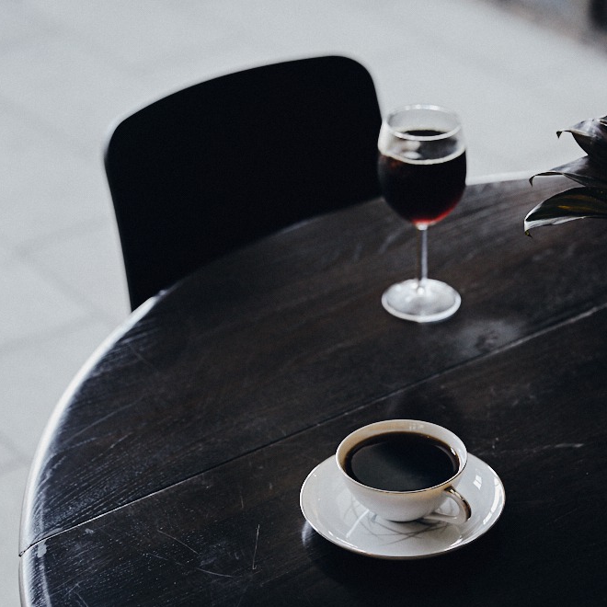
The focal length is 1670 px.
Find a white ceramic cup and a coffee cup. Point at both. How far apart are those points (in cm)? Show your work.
White ceramic cup: pixel (408, 498), depth ≈ 117.9 cm
Coffee cup: pixel (405, 470), depth ≈ 121.6 cm
Gap across the image ≈ 1.7 cm
Depth gap = 121.6 - 117.9 = 3.7 cm
Straight-line distance = sqrt(gap across the image^2 + depth gap^2) = sqrt(1.7^2 + 3.7^2) = 4.1 cm
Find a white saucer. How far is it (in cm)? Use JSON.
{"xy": [392, 534], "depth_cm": 120.1}
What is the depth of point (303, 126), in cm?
183.4
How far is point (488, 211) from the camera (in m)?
1.666
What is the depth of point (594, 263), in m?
1.565
